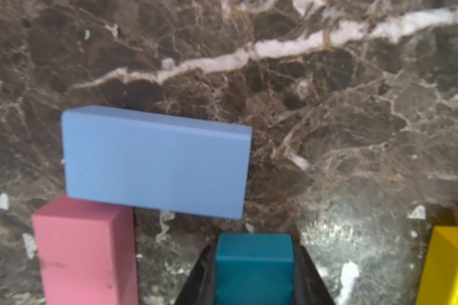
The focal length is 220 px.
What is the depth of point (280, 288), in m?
0.082
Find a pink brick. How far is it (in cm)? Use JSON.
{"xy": [84, 234], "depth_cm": 7.9}
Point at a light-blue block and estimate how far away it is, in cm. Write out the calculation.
Position in the image: (144, 160)
Endpoints: (63, 149), (247, 173)
Size in pixels = √((247 - 63)² + (173 - 149)²) = 186 px
Real size ≈ 6.0 cm
Depth = focal length × real size / size in pixels = 220 × 6.0 / 186 = 7.1 cm
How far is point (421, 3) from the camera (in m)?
0.075
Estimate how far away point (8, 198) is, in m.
0.093
